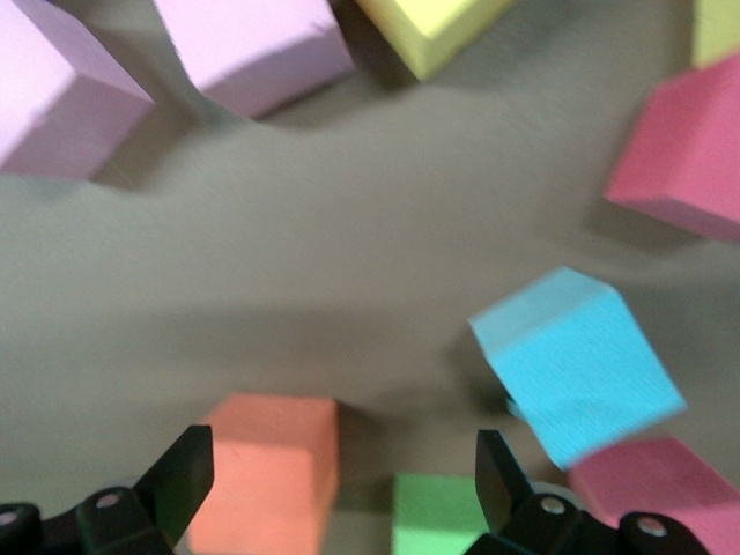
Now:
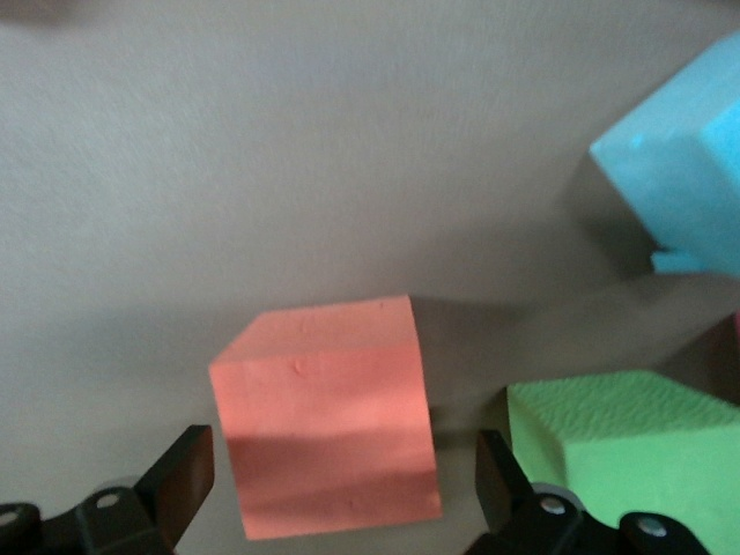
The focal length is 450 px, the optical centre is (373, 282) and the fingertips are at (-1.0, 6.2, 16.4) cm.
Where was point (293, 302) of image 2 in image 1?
[255, 389]
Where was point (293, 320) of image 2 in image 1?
[248, 407]
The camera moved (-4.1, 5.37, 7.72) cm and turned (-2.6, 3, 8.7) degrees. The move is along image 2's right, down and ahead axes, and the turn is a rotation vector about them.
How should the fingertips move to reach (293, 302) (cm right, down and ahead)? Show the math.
In image 1: (255, 389)
Lens distortion: small
Without the rotation = (255, 389) rotated by (2.6, -3, -8.7) degrees = (247, 387)
Disparity in y = 387 − 302 = 85 px
Pixels from centre = 387 − 282 = 105 px
Depth = (focal length × move down − pixels from centre × move ahead) / disparity = (450 × 5.37 − 105 × 7.72) / 85 = (2416.5 − 810.6) / 85 = 1605.9 / 85 = 18.9 cm
Right of the camera = (x − centre x) × depth / focal length = (293 − 373) × 18.9 / 450 = -3.4 cm
Down from the camera = (y − centre y) × depth / focal length = (302 − 282) × 18.9 / 450 = 0.8 cm
From the fingertips = (right, down, depth) − fingertips = (-3.4, 0.8, 18.9) − (-1.0, 6.2, 16.4) = (-2.4, -5.4, 2.5) cm
Would the fingertips close on that exact spot? no
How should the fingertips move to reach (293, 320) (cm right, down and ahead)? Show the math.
In image 1: (248, 407)
Lens distortion: small
Without the rotation = (248, 407) rotated by (2.6, -3, -8.7) degrees = (243, 406)
Disparity in y = 406 − 320 = 86 px
Pixels from centre = 406 − 282 = 124 px
Depth = (focal length × move down − pixels from centre × move ahead) / disparity = (450 × 5.37 − 124 × 7.72) / 86 = (2416.5 − 957.28) / 86 = 1459.22 / 86 = 17.0 cm
Right of the camera = (x − centre x) × depth / focal length = (293 − 373) × 17.0 / 450 = -3.0 cm
Down from the camera = (y − centre y) × depth / focal length = (320 − 282) × 17.0 / 450 = 1.4 cm
From the fingertips = (right, down, depth) − fingertips = (-3.0, 1.4, 17.0) − (-1.0, 6.2, 16.4) = (-2.0, -4.8, 0.6) cm
Would the fingertips close on that exact spot? no
